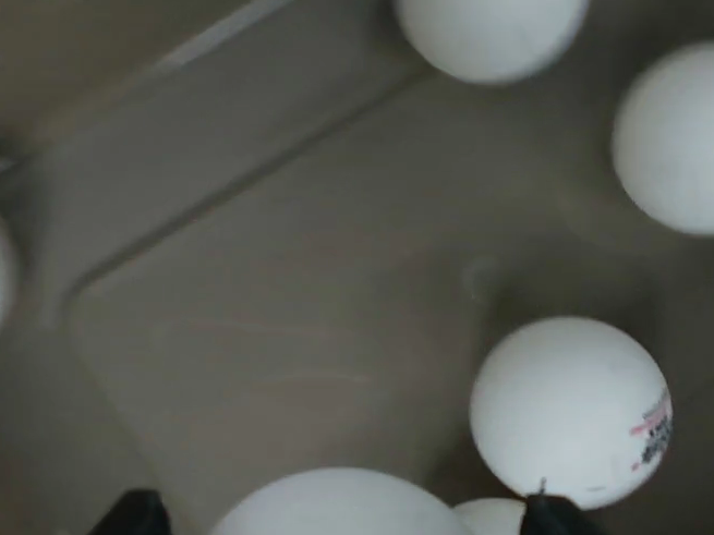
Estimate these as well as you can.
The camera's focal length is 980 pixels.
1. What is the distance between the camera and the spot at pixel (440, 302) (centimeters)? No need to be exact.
24 cm
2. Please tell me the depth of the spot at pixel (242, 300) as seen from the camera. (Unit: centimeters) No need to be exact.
23 cm
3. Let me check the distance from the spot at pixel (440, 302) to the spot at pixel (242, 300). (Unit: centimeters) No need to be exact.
5 cm
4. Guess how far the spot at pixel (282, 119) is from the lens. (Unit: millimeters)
237 mm
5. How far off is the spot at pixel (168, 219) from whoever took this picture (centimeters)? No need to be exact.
23 cm
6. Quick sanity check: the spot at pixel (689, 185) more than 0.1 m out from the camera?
yes
